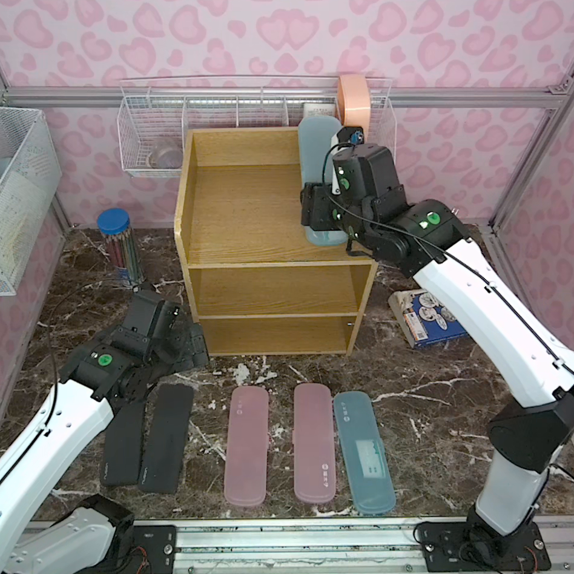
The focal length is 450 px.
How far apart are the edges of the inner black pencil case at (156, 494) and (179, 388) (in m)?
0.199
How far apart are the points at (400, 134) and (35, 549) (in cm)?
102.7
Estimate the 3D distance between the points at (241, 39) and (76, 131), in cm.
44.3
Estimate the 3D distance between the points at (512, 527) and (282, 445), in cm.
38.8
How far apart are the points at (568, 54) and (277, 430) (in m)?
0.959
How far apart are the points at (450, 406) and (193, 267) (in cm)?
58.9
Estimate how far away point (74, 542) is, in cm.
56.6
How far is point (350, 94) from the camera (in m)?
0.836
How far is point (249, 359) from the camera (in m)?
0.981
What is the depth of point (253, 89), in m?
0.963
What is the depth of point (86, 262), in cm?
117.1
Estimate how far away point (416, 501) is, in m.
0.801
